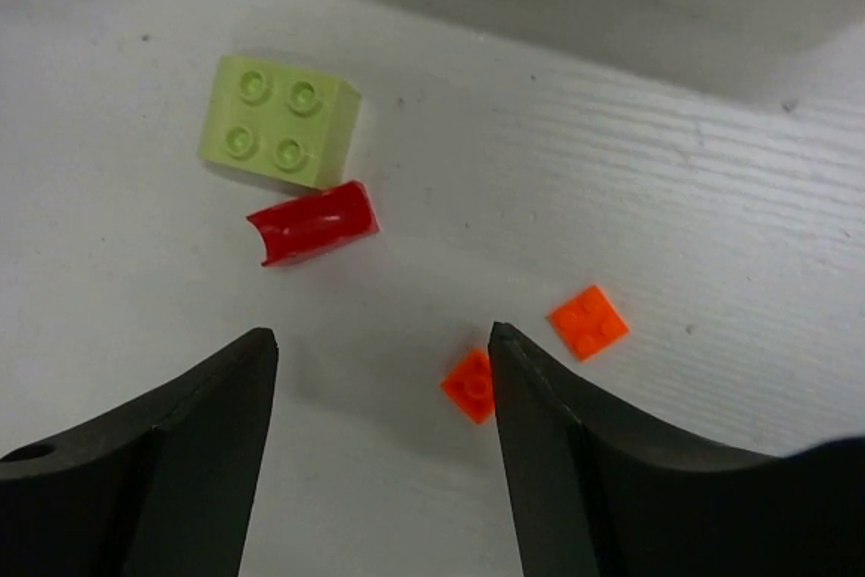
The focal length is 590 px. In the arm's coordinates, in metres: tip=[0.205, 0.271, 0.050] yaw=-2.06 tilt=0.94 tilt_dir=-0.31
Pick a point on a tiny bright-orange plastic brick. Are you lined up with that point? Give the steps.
Tiny bright-orange plastic brick: at (586, 324)
Going straight down, the gripper lands at: (410, 329)
Offset right in the picture ≈ 0.051 m
Offset up in the picture ≈ 0.001 m
Picture right, in the arm's axes = (cos(yaw), sin(yaw)) = (cos(-2.06), sin(-2.06)) = (-0.470, -0.883)
Picture up, in the arm's axes = (-sin(yaw), cos(yaw)) = (0.883, -0.470)
Move = offset right × picture right + offset up × picture up = 0.051 × (-0.470, -0.883) + 0.001 × (0.883, -0.470) = (-0.023, -0.046) m
Target = tip + move = (0.205, 0.271) + (-0.023, -0.046) = (0.182, 0.225) m
Distance to move = √((-0.023)² + (-0.046)²) = 0.051 m
Lined up (within 0.02 m)? 0.051 ≥ 0.02, so no
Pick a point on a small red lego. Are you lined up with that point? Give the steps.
Small red lego: at (304, 227)
Going straight down, the gripper lands at: (410, 329)
Offset right in the picture ≈ -0.027 m
Offset up in the picture ≈ 0.030 m
Picture right, in the arm's axes = (cos(yaw), sin(yaw)) = (cos(-2.06), sin(-2.06)) = (-0.470, -0.883)
Picture up, in the arm's axes = (-sin(yaw), cos(yaw)) = (0.883, -0.470)
Move = offset right × picture right + offset up × picture up = -0.027 × (-0.470, -0.883) + 0.030 × (0.883, -0.470) = (0.039, 0.010) m
Target = tip + move = (0.205, 0.271) + (0.039, 0.010) = (0.244, 0.281) m
Distance to move = √(0.039² + 0.010²) = 0.040 m
Lined up (within 0.02 m)? 0.040 ≥ 0.02, so no
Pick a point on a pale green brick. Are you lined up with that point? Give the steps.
Pale green brick: at (282, 120)
Going straight down, the gripper lands at: (410, 329)
Offset right in the picture ≈ -0.030 m
Offset up in the picture ≈ 0.060 m
Picture right, in the arm's axes = (cos(yaw), sin(yaw)) = (cos(-2.06), sin(-2.06)) = (-0.470, -0.883)
Picture up, in the arm's axes = (-sin(yaw), cos(yaw)) = (0.883, -0.470)
Move = offset right × picture right + offset up × picture up = -0.030 × (-0.470, -0.883) + 0.060 × (0.883, -0.470) = (0.067, -0.002) m
Target = tip + move = (0.205, 0.271) + (0.067, -0.002) = (0.272, 0.269) m
Distance to move = √(0.067² + (-0.002)²) = 0.067 m
Lined up (within 0.02 m)? 0.067 ≥ 0.02, so no
